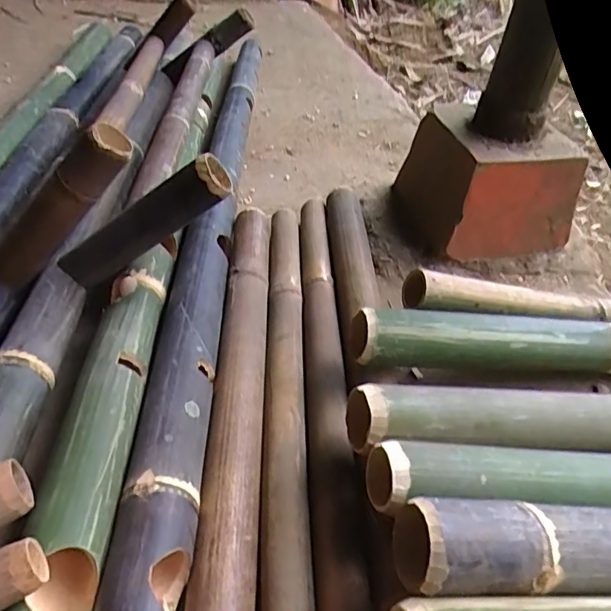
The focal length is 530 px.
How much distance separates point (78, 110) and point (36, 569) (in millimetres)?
912

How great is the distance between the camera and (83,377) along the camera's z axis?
1.823ft

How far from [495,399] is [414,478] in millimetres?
136

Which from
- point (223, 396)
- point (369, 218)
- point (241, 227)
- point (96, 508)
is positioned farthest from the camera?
point (369, 218)

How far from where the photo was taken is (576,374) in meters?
0.65

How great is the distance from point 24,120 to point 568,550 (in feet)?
3.82

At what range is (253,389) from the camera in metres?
0.59

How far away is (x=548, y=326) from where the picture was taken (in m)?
0.63

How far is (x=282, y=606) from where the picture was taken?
0.44 metres

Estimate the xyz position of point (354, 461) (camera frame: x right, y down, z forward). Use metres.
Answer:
(0.049, 0.156, 0.533)

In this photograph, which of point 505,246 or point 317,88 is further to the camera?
point 317,88

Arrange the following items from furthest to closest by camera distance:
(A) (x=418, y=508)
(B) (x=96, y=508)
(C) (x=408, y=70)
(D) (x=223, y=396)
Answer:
(C) (x=408, y=70) > (D) (x=223, y=396) > (B) (x=96, y=508) > (A) (x=418, y=508)

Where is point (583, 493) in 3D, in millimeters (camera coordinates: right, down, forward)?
(245, 165, 470)

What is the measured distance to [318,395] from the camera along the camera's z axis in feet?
1.95

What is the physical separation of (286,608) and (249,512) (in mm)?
87

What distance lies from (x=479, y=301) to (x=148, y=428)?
0.40m

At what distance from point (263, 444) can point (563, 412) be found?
0.30 meters

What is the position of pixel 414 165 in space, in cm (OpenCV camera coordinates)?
(17.3, -22.3, 85.0)

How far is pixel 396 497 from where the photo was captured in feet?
1.41

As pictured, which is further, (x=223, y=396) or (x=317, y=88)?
(x=317, y=88)

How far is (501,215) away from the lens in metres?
0.77

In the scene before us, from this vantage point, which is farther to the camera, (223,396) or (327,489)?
(223,396)

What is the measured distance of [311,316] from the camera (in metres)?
0.69
